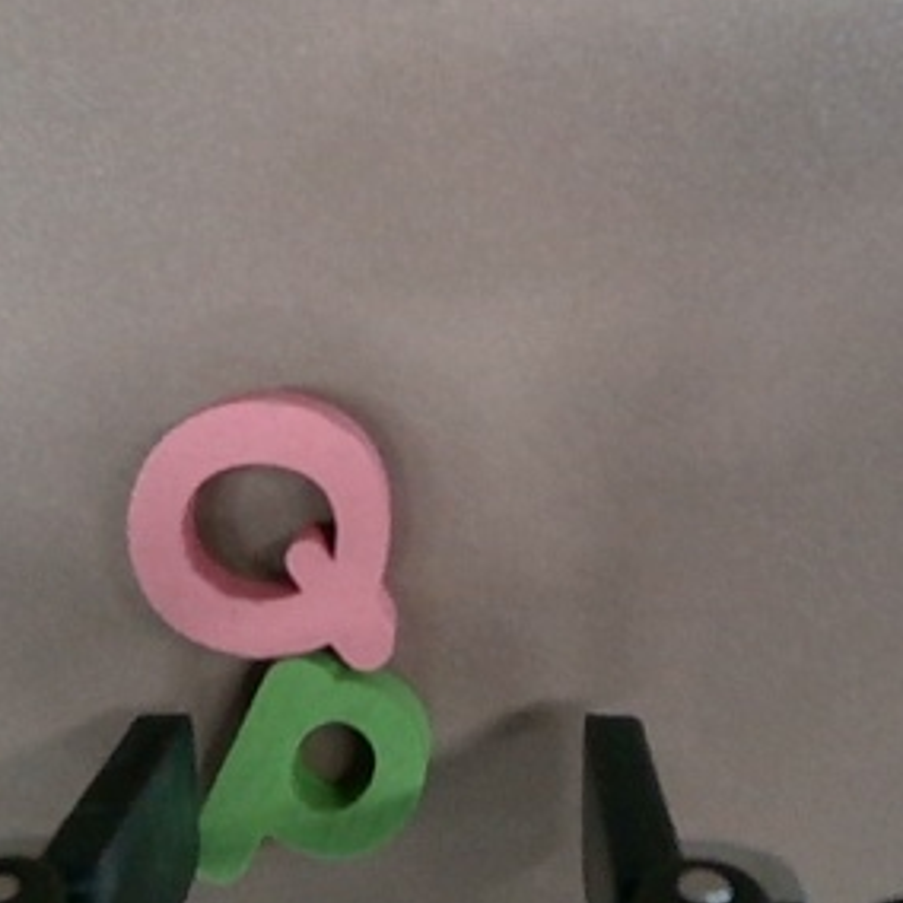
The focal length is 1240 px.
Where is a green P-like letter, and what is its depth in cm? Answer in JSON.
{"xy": [268, 790], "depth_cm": 15.4}
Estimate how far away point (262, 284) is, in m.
0.152
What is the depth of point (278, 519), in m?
0.157
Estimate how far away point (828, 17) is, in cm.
15.2
